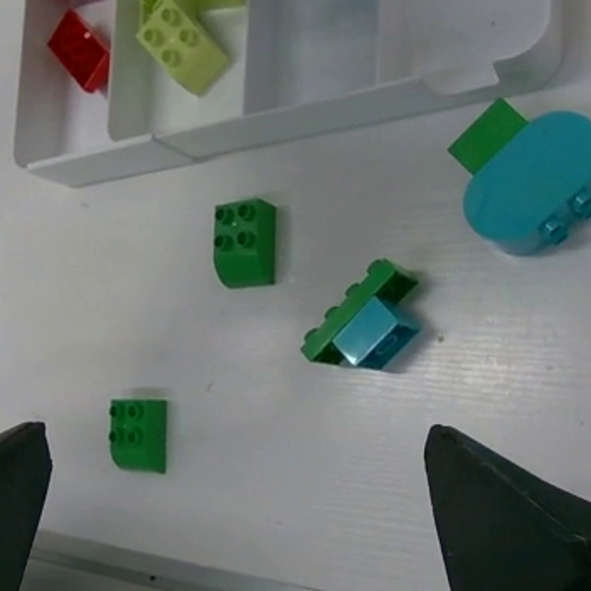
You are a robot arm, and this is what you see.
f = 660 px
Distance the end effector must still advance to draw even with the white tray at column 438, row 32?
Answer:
266 mm
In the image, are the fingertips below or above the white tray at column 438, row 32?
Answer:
below
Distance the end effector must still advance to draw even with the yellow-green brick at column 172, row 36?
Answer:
323 mm
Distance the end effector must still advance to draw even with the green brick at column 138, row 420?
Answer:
154 mm
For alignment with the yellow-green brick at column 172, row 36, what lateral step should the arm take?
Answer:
50 mm left
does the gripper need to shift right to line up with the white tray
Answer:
yes
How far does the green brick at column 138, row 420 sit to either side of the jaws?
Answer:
72 mm left
